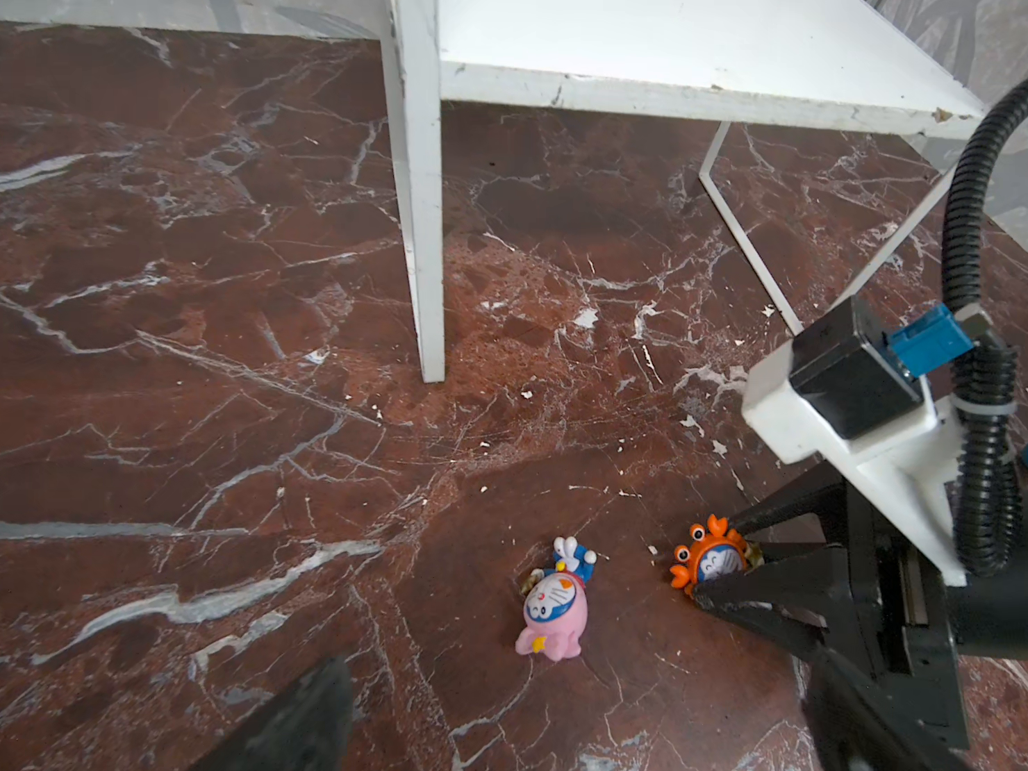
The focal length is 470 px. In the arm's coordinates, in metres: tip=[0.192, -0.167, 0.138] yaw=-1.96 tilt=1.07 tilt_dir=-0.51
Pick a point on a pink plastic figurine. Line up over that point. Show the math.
Pink plastic figurine: pixel (555, 600)
Spot straight below the gripper: (506, 721)
Error right in the image ≈ 0.016 m
Error up in the image ≈ 0.041 m
Image right, in the arm's axes = (cos(yaw), sin(yaw)) = (cos(-1.96), sin(-1.96)) = (-0.379, -0.925)
Image up, in the arm's axes = (-sin(yaw), cos(yaw)) = (0.925, -0.379)
Move = error right × image right + error up × image up = 0.016 × (-0.379, -0.925) + 0.041 × (0.925, -0.379) = (0.032, -0.030) m
New position = tip + move = (0.192, -0.167) + (0.032, -0.030) = (0.224, -0.197) m
Distance to move = √(0.032² + (-0.030)²) = 0.044 m
Lined up already (within 0.02 m)? 0.044 ≥ 0.02, so no
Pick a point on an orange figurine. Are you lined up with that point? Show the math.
Orange figurine: pixel (717, 557)
Spot straight below the gripper: (506, 721)
Error right in the image ≈ 0.098 m
Error up in the image ≈ 0.065 m
Image right, in the arm's axes = (cos(yaw), sin(yaw)) = (cos(-1.96), sin(-1.96)) = (-0.379, -0.925)
Image up, in the arm's axes = (-sin(yaw), cos(yaw)) = (0.925, -0.379)
Move = error right × image right + error up × image up = 0.098 × (-0.379, -0.925) + 0.065 × (0.925, -0.379) = (0.023, -0.115) m
New position = tip + move = (0.192, -0.167) + (0.023, -0.115) = (0.215, -0.282) m
Distance to move = √(0.023² + (-0.115)²) = 0.117 m
Lined up (within 0.02 m)? 0.117 ≥ 0.02, so no
